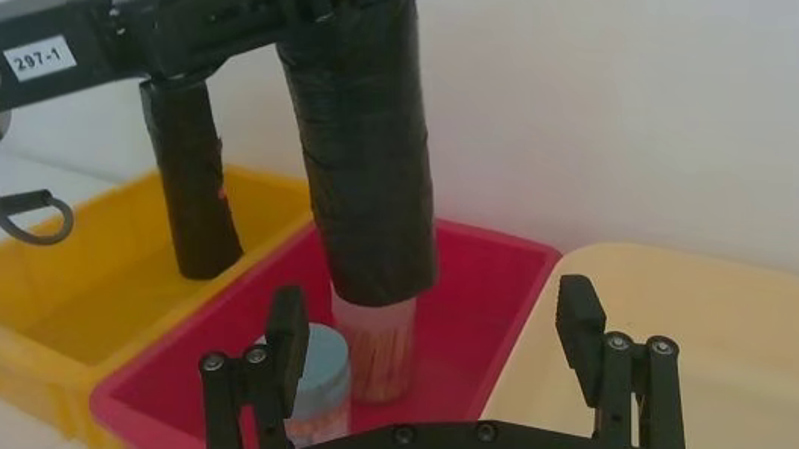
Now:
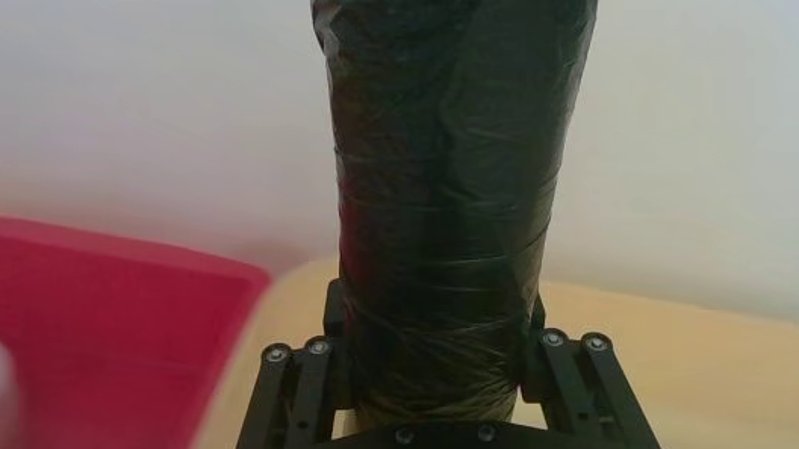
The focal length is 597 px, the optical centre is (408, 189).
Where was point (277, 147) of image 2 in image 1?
[564, 168]
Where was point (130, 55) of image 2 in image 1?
[470, 105]
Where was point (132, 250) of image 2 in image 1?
[466, 231]
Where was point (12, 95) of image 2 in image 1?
hidden
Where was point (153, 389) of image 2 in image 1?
[472, 330]
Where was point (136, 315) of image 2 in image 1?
[464, 278]
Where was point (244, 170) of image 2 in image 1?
[538, 184]
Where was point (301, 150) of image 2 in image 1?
[582, 170]
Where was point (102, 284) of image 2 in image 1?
[445, 254]
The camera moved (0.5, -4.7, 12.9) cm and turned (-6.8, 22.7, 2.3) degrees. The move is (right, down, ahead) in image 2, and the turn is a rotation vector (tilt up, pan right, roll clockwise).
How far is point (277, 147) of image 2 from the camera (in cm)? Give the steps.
In image 1: (564, 168)
Lens distortion: small
Without the rotation = (564, 168) rotated by (6.8, -22.7, -2.3) degrees = (321, 95)
Disparity in y = 95 - 147 = -52 px
Pixels from centre = 95 - 189 = -94 px
Depth = (focal length * move down - pixels from centre * move ahead) / disparity = (597 * (-4.7) - (-94) * 12.9) / (-52) = (-2805.9 - (-1212.6)) / (-52) = -1593.3 / (-52) = 30.6 cm
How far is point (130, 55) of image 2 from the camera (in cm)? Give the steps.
In image 1: (470, 105)
Lens distortion: small
Without the rotation = (470, 105) rotated by (6.8, -22.7, -2.3) degrees = (221, 28)
Disparity in x = 221 - 130 = 91 px
Pixels from centre = 221 - 408 = -187 px
Depth = (focal length * move right - pixels from centre * move ahead) / disparity = (597 * 0.5 - (-187) * 12.9) / 91 = (298.5 - (-2412.3)) / 91 = 2710.8 / 91 = 29.8 cm
